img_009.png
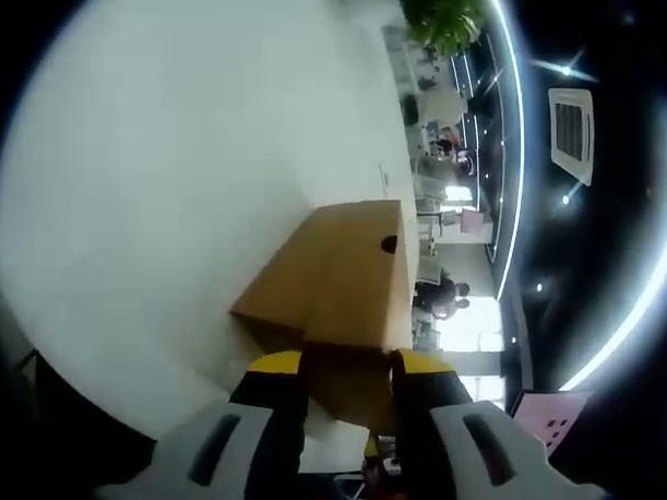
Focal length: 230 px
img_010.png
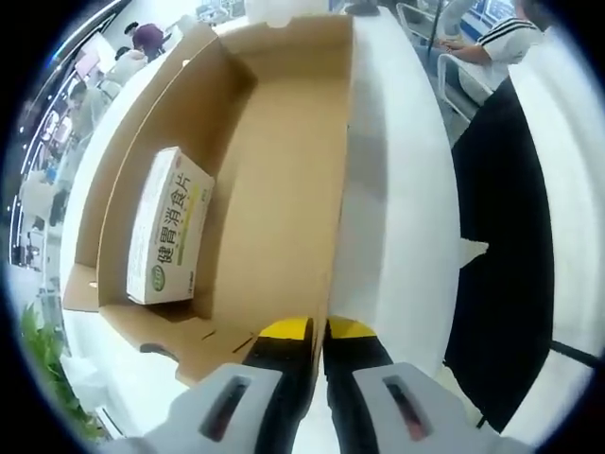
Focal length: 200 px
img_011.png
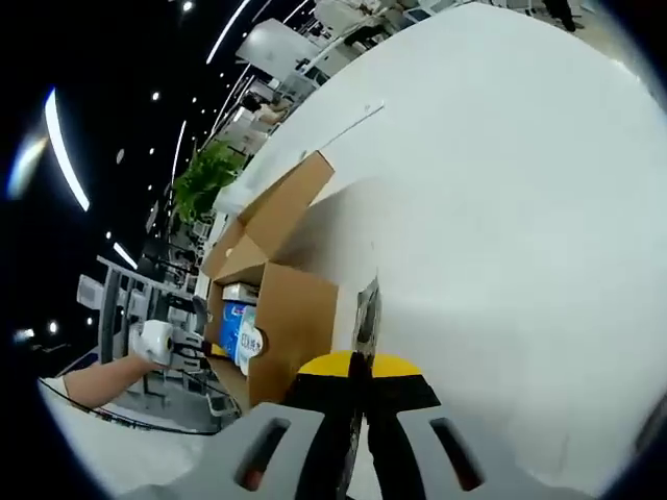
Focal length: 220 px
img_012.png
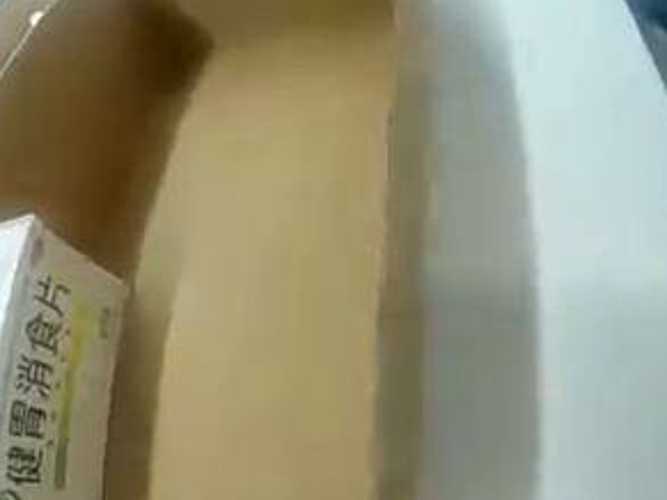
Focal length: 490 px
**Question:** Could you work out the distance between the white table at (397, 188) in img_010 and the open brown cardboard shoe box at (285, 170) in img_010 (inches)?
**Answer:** 3.9

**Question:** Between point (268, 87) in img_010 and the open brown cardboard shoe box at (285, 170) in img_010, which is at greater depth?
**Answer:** point (268, 87) in img_010

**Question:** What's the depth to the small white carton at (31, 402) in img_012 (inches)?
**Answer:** 5.1

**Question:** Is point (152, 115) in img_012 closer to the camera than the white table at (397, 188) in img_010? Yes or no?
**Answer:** No

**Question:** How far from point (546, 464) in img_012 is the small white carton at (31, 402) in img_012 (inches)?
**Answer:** 6.5

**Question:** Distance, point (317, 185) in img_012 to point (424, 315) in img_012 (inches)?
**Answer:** 2.6

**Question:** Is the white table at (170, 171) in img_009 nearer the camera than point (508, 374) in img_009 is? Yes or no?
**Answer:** Yes

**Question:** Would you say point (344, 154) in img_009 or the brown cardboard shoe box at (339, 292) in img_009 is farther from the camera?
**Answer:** point (344, 154) in img_009

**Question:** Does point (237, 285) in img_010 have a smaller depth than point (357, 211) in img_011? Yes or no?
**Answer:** Yes

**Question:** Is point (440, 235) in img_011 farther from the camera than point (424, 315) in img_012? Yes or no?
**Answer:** Yes

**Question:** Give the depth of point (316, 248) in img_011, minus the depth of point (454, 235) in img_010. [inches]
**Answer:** 6.7

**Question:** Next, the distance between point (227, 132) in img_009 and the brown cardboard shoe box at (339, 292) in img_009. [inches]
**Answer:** 5.2

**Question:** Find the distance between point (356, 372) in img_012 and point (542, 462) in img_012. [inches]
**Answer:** 2.6

